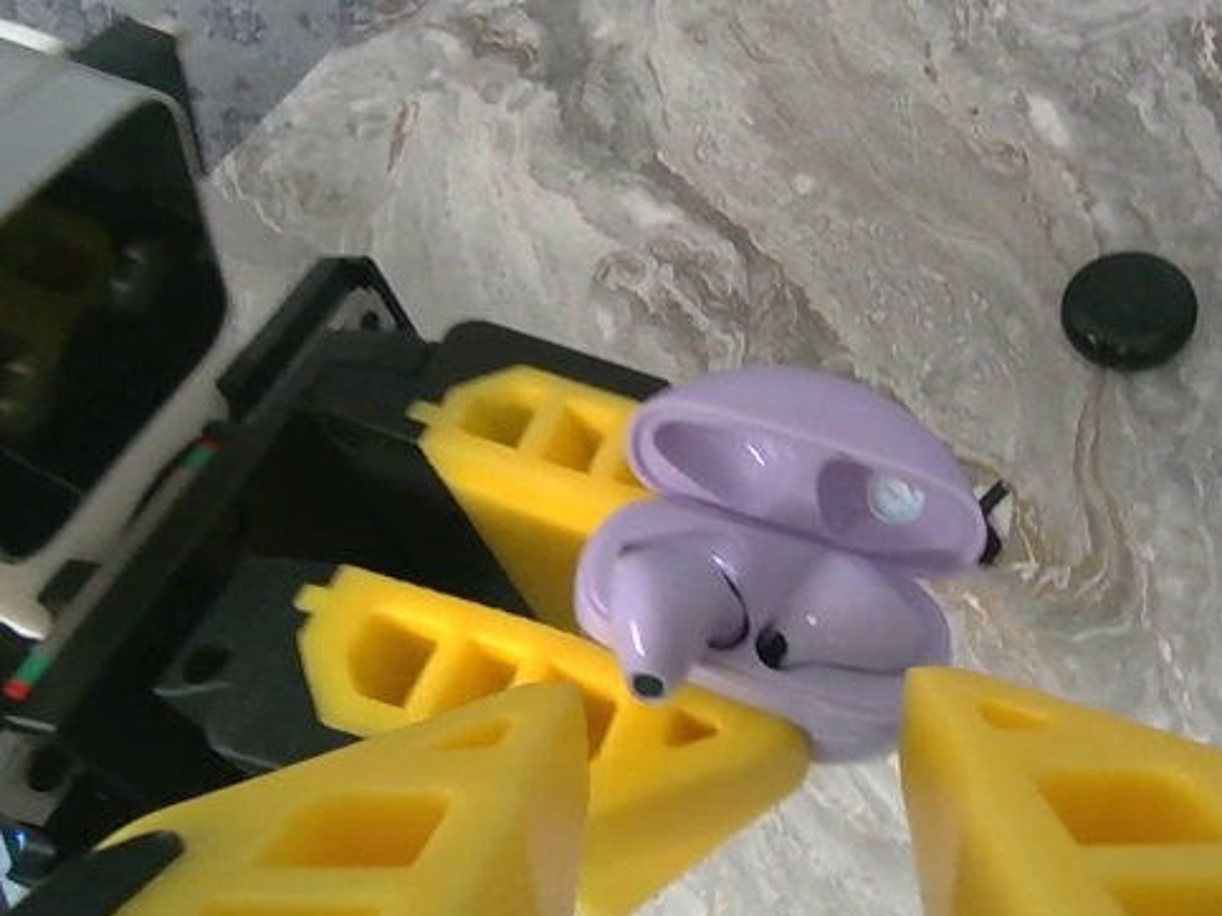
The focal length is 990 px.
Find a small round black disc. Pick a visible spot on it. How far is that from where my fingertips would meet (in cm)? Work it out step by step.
Where the fingertips would meet: at (743, 719), depth ≈ 9.3 cm
Small round black disc: at (1132, 309), depth ≈ 37.3 cm
Ahead = object depth - fingertip depth = 37.3 - 9.3 = 28.0 cm
Right of the fingertips ≈ 15.0 cm
Down from the fingertips ≈ -4.9 cm
Straight-line distance = sqrt(ahead^2 + right^2 + down^2) = sqrt(28.0^2 + 15.0^2 + (-4.9)^2) = 32.1 cm
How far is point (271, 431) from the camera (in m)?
0.145
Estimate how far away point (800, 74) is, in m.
0.503
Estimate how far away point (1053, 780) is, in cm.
6.9
